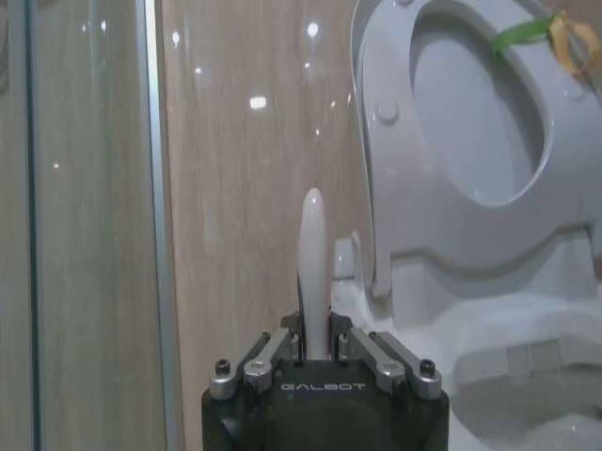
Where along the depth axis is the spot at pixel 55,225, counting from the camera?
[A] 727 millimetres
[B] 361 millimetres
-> A
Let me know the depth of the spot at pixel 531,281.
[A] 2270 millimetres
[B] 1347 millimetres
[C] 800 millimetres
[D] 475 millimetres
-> D
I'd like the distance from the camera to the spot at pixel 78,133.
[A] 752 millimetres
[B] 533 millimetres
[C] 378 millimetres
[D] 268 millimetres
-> A
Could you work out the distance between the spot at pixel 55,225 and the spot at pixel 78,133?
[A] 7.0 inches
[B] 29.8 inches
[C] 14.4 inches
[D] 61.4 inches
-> A
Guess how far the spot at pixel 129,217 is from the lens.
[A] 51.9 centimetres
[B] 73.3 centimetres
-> B
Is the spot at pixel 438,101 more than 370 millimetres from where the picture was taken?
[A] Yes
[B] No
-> A
